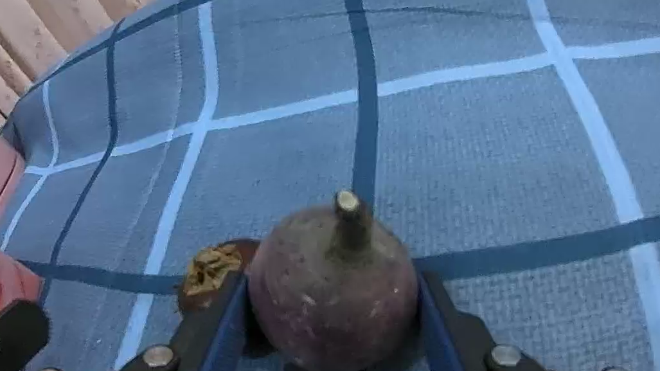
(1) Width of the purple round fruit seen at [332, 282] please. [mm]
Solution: 46 mm
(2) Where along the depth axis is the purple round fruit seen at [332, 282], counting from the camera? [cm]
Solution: 9.5 cm
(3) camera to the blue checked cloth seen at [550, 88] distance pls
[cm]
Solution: 16.1 cm
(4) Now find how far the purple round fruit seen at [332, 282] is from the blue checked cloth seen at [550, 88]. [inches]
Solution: 5.5 in
